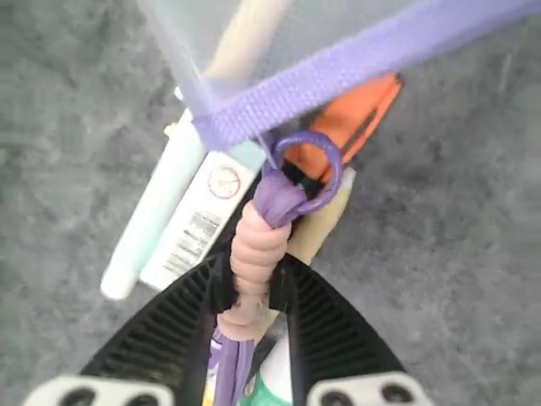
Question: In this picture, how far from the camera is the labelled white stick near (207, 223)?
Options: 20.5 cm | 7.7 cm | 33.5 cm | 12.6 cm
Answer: 12.6 cm

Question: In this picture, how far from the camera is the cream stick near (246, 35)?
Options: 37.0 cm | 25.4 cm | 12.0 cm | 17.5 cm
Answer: 12.0 cm

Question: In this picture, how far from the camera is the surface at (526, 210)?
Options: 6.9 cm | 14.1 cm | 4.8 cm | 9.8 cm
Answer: 14.1 cm

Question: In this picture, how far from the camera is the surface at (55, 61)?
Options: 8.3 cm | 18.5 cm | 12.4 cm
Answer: 12.4 cm

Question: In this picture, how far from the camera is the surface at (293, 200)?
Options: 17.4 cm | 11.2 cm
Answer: 11.2 cm

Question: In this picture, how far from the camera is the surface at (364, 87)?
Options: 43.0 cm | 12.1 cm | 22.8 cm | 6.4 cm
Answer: 12.1 cm

